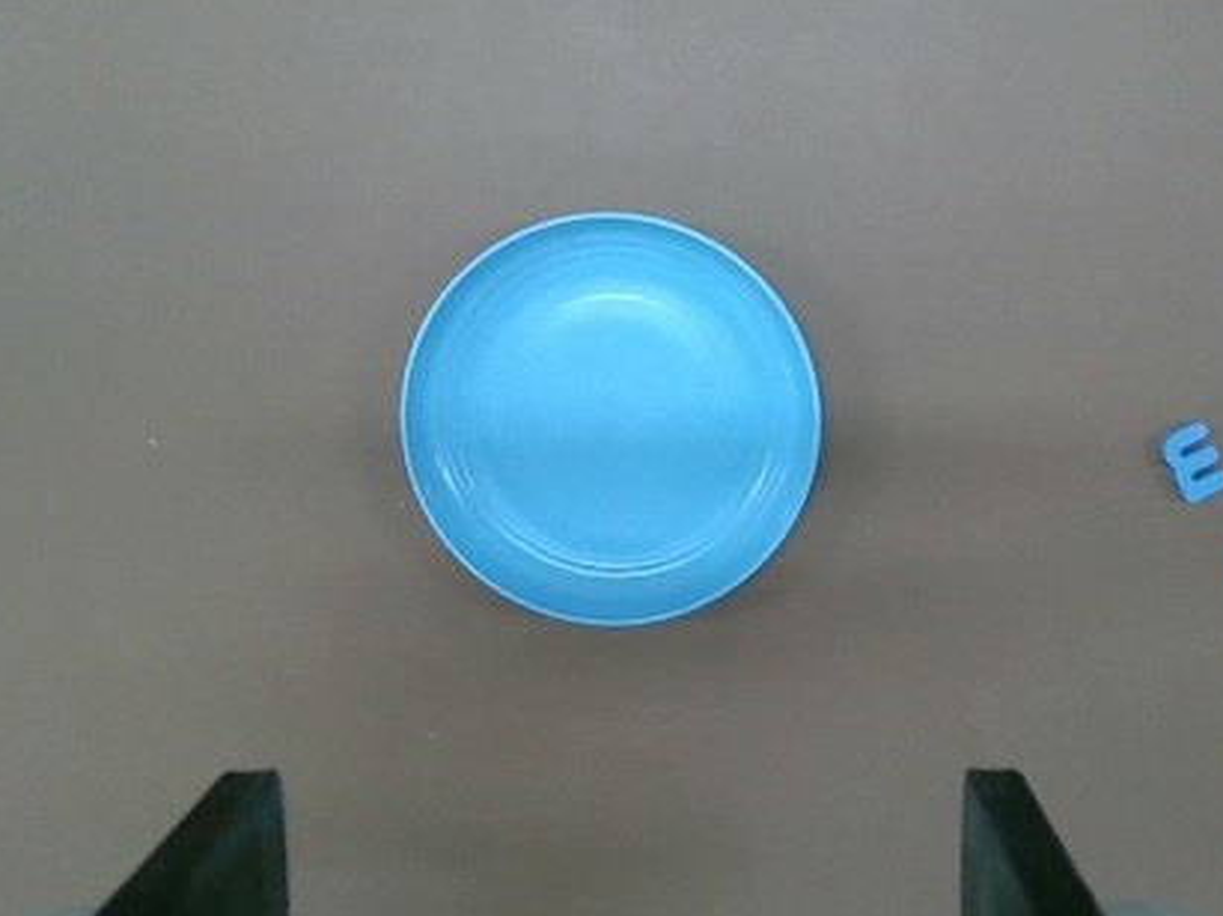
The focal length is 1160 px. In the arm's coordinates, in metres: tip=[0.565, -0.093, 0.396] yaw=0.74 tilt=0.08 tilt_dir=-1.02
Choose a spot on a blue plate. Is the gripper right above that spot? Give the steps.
Blue plate: pixel (608, 405)
Spot straight below the gripper: (690, 352)
Offset right in the image ~ -0.041 m
Offset up in the image ~ -0.025 m
Image right, in the arm's axes = (cos(yaw), sin(yaw)) = (cos(0.74), sin(0.74)) = (0.738, 0.674)
Image up, in the arm's axes = (-sin(yaw), cos(yaw)) = (-0.674, 0.738)
Move = offset right * image right + offset up * image up = -0.041 * (0.738, 0.674) + (-0.025) * (-0.674, 0.738) = (-0.013, -0.046) m
Goal = tip + move = (0.565, -0.093) + (-0.013, -0.046) = (0.552, -0.139) m
Distance to move = sqrt((-0.013)**2 + (-0.046)**2) = 0.048 m
Lined up (within 0.02 m)? 0.048 >= 0.02, so no
